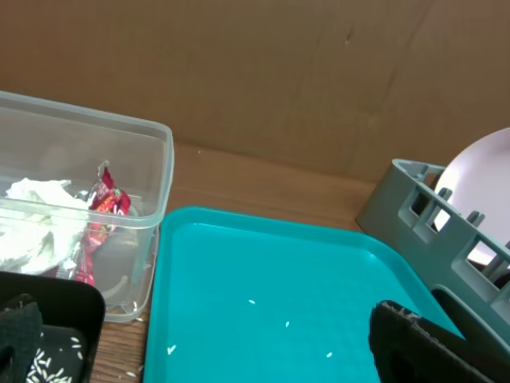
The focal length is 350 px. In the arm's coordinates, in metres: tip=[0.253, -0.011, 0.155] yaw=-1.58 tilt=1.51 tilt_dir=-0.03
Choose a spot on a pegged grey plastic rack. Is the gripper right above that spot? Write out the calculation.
Pegged grey plastic rack: pixel (495, 310)
Going straight down, the gripper lands: below the image
Offset right in the image ≈ 0.308 m
Offset up in the image ≈ 0.157 m
Image right, in the arm's axes = (cos(yaw), sin(yaw)) = (cos(-1.58), sin(-1.58)) = (-0.009, -1.000)
Image up, in the arm's axes = (-sin(yaw), cos(yaw)) = (1.000, -0.009)
Move = offset right × image right + offset up × image up = 0.308 × (-0.009, -1.000) + 0.157 × (1.000, -0.009) = (0.154, -0.309) m
New position = tip + move = (0.253, -0.011) + (0.154, -0.309) = (0.407, -0.320) m
Length of the move = √(0.154² + (-0.309)²) = 0.345 m
Lined up (within 0.02 m)? 0.345 ≥ 0.02, so no
